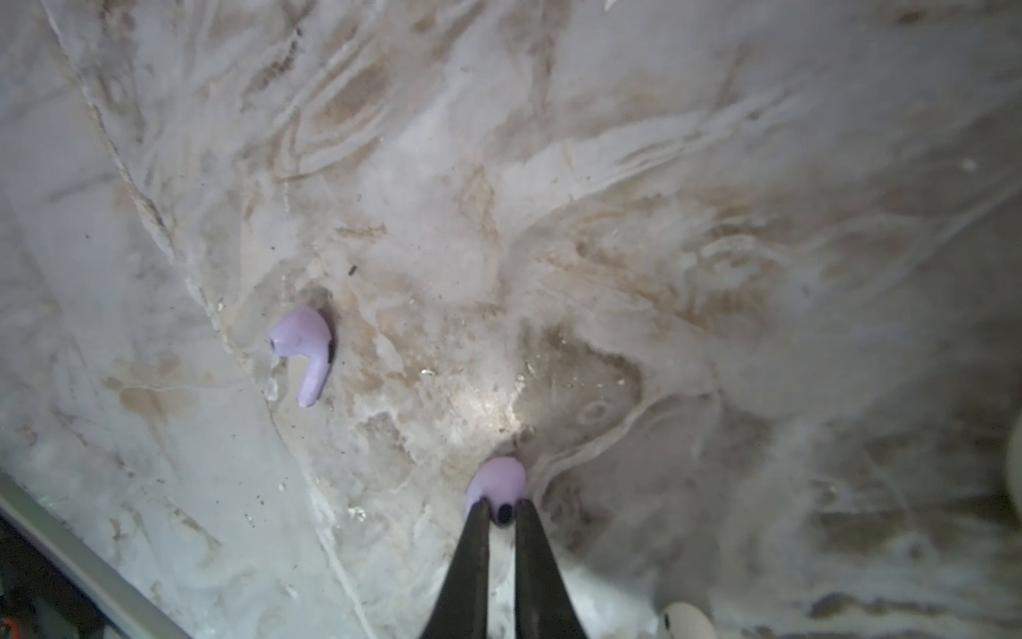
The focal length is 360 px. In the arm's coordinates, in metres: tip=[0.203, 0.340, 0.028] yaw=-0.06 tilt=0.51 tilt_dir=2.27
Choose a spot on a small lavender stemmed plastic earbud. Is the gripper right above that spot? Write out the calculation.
Small lavender stemmed plastic earbud: at (299, 336)
Spot straight below the gripper: (514, 495)
Error right in the picture ≈ -0.064 m
Error up in the picture ≈ 0.043 m
Picture right, in the arm's axes = (cos(yaw), sin(yaw)) = (cos(-0.06), sin(-0.06)) = (0.998, -0.060)
Picture up, in the arm's axes = (-sin(yaw), cos(yaw)) = (0.060, 0.998)
Move = error right * picture right + error up * picture up = -0.064 * (0.998, -0.060) + 0.043 * (0.060, 0.998) = (-0.061, 0.047) m
Target = tip + move = (0.203, 0.340) + (-0.061, 0.047) = (0.142, 0.387) m
Length of the move = sqrt((-0.061)^2 + 0.047^2) = 0.077 m
Lined up (within 0.02 m)? 0.077 >= 0.02, so no
